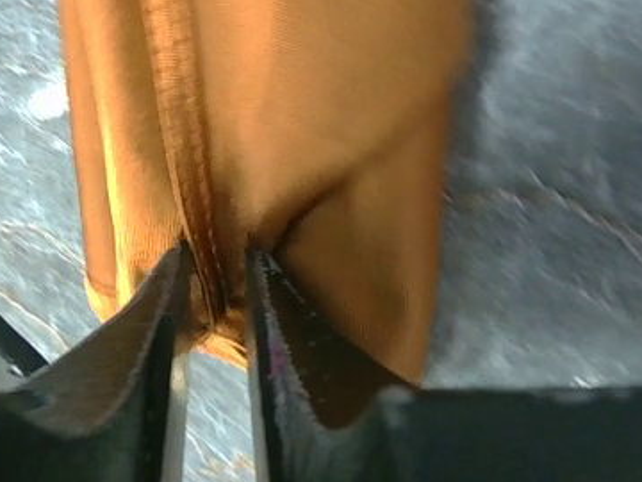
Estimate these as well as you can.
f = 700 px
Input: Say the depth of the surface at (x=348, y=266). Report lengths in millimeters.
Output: 143 mm
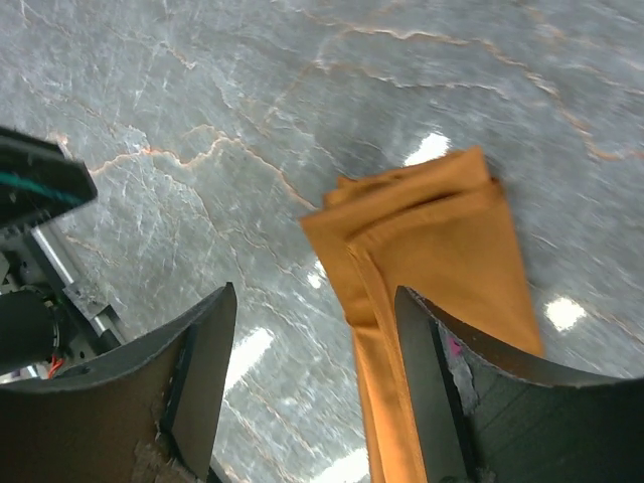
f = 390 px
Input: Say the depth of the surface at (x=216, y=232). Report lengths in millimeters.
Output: 252 mm
